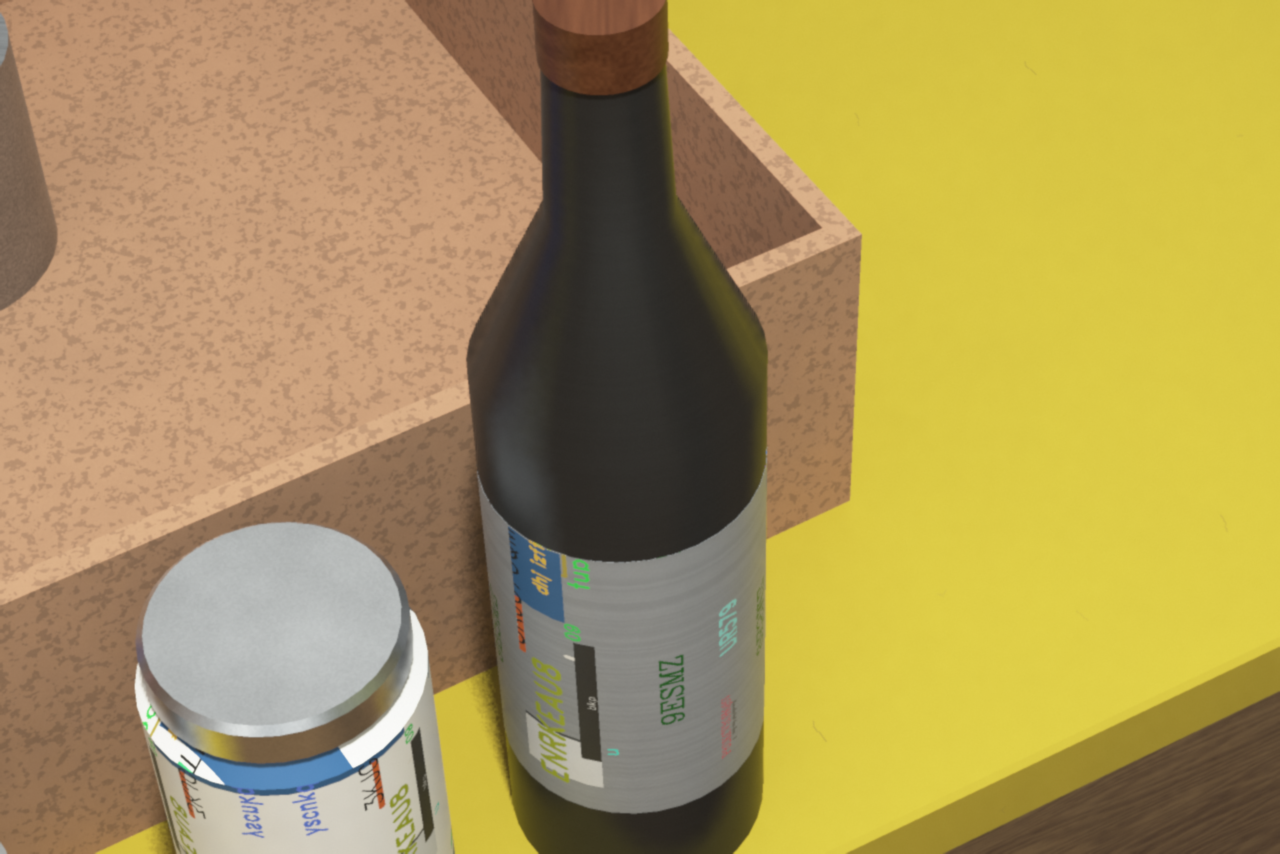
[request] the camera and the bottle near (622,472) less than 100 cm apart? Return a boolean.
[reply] true
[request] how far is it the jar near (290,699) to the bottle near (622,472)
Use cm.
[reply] approximately 10.0 cm
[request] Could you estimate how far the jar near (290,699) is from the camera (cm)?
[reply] approximately 67.7 cm
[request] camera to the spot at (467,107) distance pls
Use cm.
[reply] approximately 103.5 cm
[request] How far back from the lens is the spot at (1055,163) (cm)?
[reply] approximately 100.9 cm
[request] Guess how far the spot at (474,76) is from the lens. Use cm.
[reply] approximately 104.1 cm
